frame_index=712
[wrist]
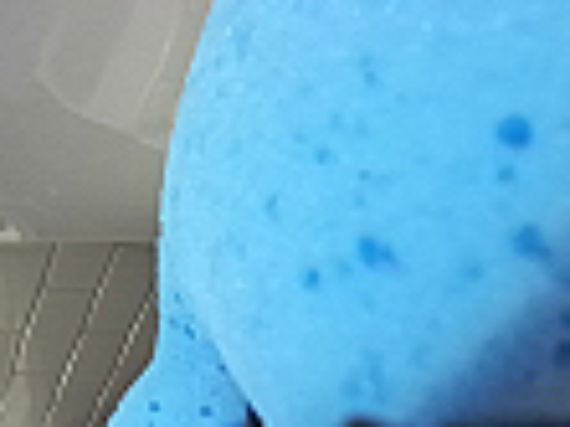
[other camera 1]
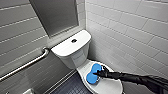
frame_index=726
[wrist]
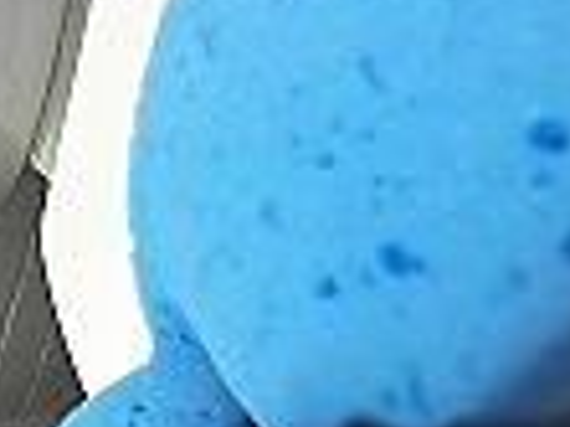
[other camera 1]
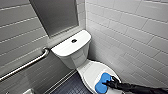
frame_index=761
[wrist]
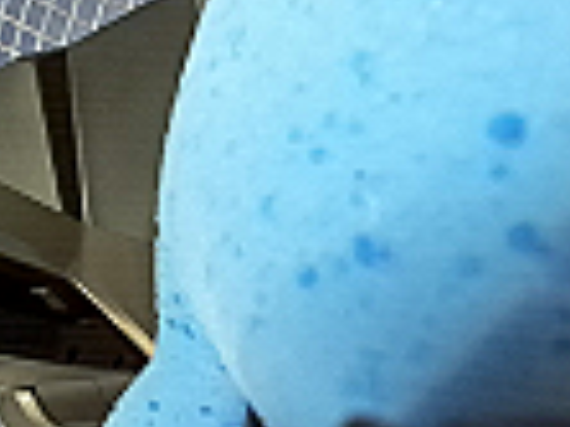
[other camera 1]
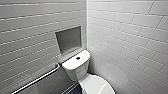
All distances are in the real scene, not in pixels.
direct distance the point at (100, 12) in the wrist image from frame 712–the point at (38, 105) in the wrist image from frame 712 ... 7 centimeters
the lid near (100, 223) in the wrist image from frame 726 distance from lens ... 26 centimeters
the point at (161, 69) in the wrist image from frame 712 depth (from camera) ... 30 centimeters
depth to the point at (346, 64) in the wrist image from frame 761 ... 6 centimeters
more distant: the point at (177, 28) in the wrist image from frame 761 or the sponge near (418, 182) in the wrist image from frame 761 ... the point at (177, 28) in the wrist image from frame 761
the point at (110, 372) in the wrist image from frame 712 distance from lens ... 72 centimeters
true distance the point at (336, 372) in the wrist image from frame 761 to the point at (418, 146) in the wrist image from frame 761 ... 4 centimeters
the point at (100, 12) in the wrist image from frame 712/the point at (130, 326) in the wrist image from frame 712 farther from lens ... the point at (130, 326) in the wrist image from frame 712
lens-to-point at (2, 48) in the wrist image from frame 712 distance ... 24 centimeters
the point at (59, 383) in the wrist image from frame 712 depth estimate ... 68 centimeters
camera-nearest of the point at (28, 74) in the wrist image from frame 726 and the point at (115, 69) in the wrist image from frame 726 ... the point at (115, 69) in the wrist image from frame 726
